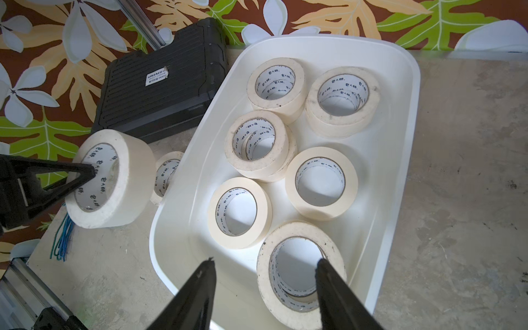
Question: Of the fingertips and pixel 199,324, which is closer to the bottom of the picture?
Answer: Pixel 199,324.

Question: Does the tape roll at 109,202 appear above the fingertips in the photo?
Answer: Yes.

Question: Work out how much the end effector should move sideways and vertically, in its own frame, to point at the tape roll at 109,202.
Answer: 18.1 cm to the left, 4.5 cm down.

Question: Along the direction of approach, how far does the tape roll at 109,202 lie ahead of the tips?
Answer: About 11.1 cm.

